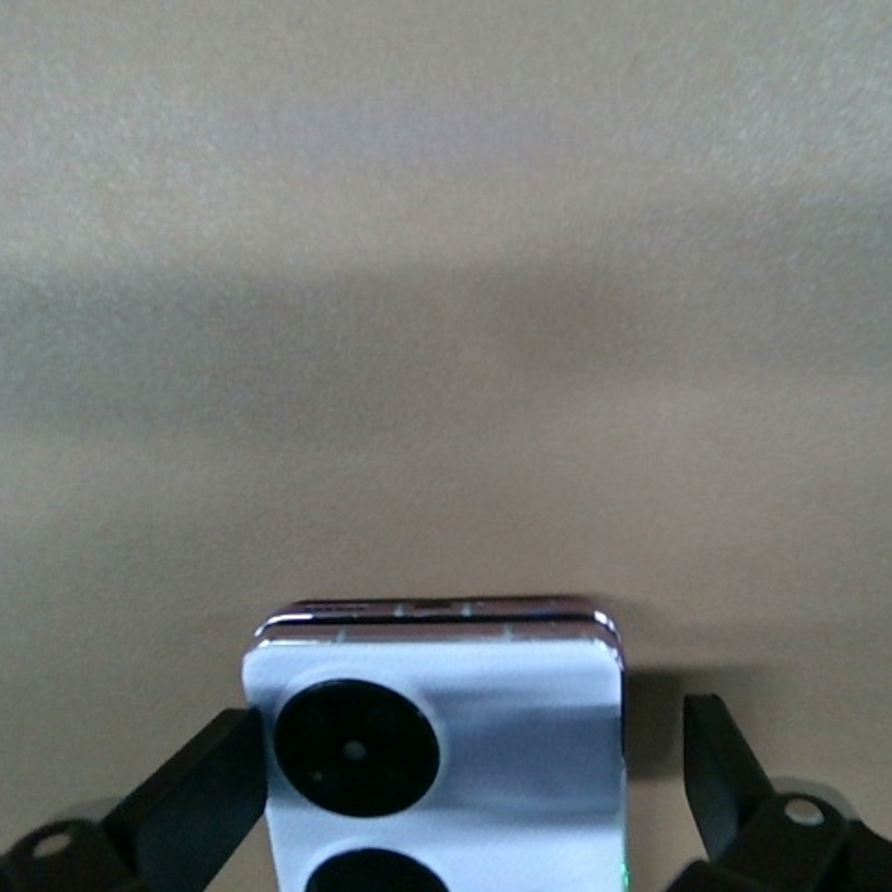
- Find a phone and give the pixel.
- <437, 746>
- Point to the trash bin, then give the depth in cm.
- The camera can't see the trash bin from here.
